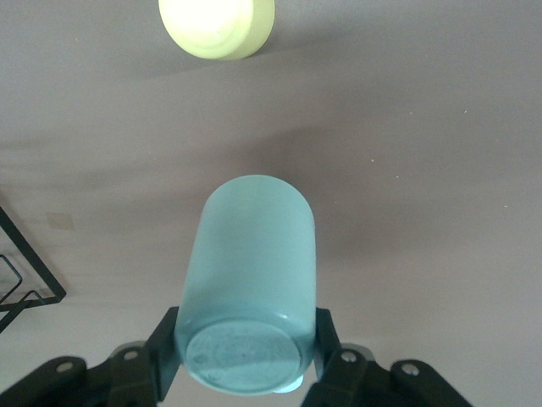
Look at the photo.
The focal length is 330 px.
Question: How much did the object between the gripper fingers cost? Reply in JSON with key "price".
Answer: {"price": "can't tell from the photo"}

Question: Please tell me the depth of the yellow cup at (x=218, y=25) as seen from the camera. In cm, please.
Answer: 19

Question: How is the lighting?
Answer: The lighting is soft and somewhat dim, with blurry shadows on the grey surface.

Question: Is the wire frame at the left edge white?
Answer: No, it's black.

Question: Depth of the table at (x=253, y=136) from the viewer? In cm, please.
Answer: 32

